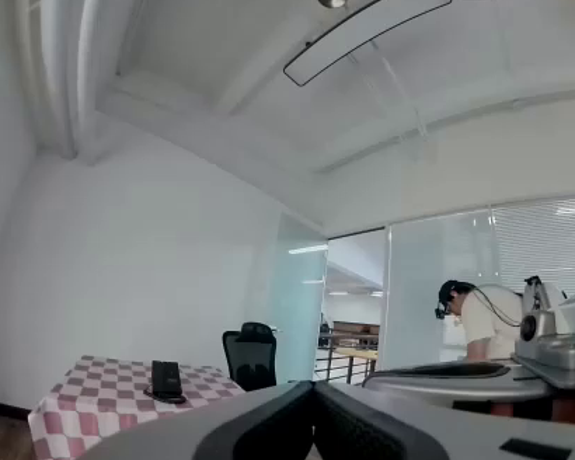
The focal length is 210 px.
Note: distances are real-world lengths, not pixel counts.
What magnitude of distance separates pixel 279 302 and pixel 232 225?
1.00 m

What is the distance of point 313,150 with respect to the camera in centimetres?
316.8

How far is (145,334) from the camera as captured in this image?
1424mm

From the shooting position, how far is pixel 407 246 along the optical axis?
2.12 metres

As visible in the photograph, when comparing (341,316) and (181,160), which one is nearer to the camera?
(181,160)

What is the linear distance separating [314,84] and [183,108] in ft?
4.79

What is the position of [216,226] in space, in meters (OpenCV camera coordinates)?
(-0.700, -0.046, 2.092)

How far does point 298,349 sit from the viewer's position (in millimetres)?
2281

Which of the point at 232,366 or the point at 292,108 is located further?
the point at 292,108

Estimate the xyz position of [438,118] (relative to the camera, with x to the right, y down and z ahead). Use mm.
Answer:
(1737, -1437, 2119)

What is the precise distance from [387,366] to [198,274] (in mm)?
2115

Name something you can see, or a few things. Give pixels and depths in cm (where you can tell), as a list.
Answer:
- telephone (166,379): 68.6 cm
- table (94,401)
- black office chair (250,354): 157.4 cm

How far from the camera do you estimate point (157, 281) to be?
63.75 inches

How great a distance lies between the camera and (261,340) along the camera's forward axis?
168.1 centimetres

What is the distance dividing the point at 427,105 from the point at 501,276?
2.02m

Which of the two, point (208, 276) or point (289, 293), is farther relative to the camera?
point (289, 293)

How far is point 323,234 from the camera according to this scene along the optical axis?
9.934ft

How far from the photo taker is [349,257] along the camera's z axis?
3.23 metres
